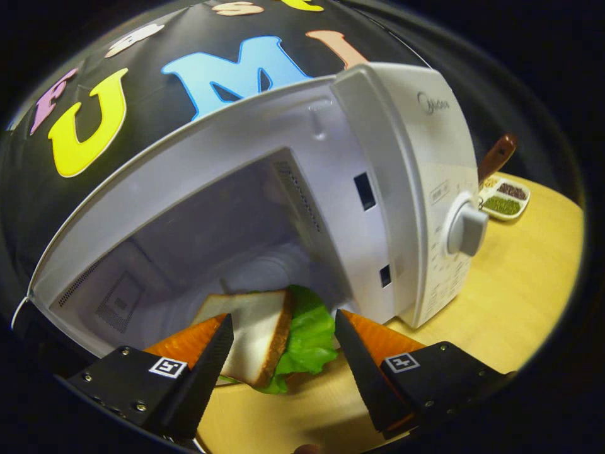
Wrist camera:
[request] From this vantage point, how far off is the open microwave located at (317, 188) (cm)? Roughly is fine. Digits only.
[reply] 10
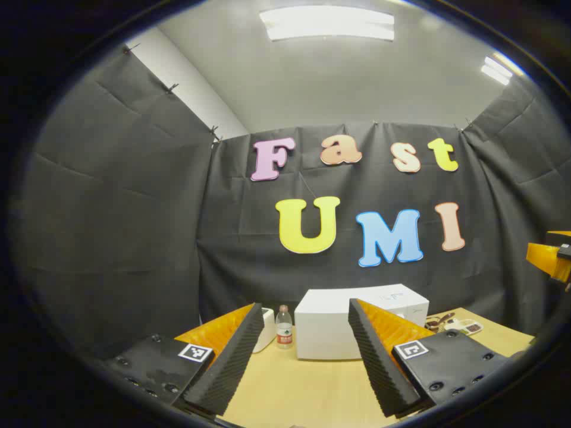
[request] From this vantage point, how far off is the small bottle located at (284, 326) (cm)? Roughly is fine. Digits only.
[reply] 66
